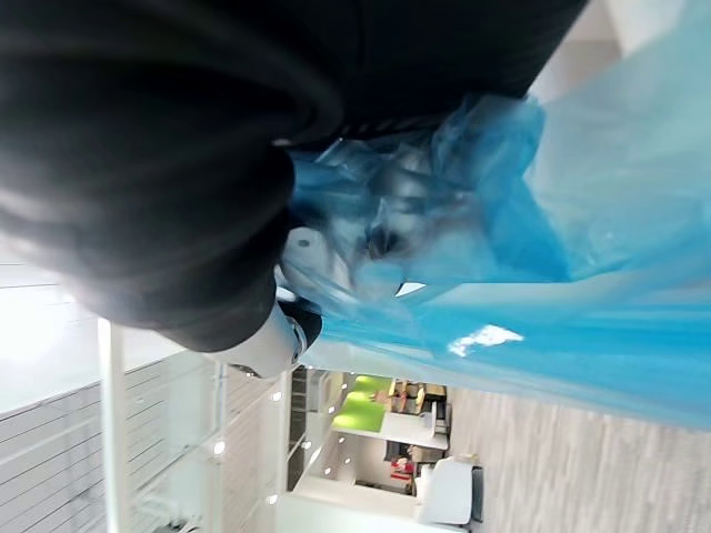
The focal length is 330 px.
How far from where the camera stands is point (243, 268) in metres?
0.09

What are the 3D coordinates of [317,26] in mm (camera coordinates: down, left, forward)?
(-48, 5, 64)

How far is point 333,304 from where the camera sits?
0.17 meters

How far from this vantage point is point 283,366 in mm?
174

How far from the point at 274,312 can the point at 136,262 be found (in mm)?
61

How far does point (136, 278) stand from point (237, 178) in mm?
31

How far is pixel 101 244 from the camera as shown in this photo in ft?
0.22

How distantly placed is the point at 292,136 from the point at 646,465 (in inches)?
63.52

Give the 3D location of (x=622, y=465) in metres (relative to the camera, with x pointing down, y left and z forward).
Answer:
(0.695, -1.038, 1.241)

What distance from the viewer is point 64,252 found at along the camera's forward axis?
0.07 meters

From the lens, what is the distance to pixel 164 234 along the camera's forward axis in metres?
0.07

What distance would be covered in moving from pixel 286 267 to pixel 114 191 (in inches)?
4.20

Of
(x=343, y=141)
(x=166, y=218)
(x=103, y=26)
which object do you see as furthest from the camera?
(x=343, y=141)

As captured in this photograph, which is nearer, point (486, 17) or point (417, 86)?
point (486, 17)

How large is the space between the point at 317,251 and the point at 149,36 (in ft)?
0.41

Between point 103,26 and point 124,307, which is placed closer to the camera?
point 103,26

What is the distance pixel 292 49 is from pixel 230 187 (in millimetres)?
29

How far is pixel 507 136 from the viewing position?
0.14 m

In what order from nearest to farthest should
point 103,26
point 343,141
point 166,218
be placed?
point 103,26 < point 166,218 < point 343,141

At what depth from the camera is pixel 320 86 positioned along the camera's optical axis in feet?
0.24

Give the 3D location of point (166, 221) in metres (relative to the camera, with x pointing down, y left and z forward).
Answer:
(-0.012, 0.036, 0.068)

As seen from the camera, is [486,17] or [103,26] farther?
[486,17]

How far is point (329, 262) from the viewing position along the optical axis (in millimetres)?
174
